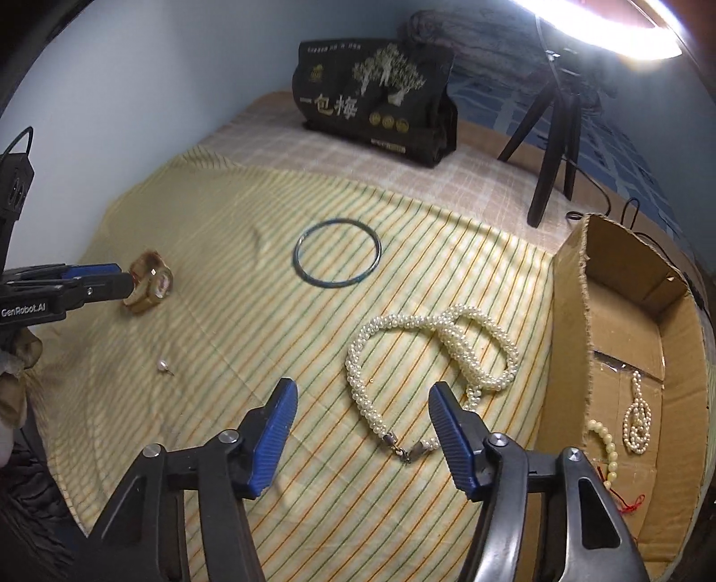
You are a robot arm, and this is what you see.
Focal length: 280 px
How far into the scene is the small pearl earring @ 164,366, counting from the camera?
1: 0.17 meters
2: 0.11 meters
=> 1
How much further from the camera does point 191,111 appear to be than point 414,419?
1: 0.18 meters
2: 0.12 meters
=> 1
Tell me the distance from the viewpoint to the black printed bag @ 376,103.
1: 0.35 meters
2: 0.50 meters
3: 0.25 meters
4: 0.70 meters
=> 3
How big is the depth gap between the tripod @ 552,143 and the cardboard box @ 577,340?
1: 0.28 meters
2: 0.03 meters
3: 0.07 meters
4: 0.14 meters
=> 3
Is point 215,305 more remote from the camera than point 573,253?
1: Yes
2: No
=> 1
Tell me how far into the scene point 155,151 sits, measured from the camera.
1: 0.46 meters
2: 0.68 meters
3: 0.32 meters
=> 3
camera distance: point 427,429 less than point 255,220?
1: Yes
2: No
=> 1
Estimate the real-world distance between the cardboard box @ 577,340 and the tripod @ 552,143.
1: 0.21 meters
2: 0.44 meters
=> 1
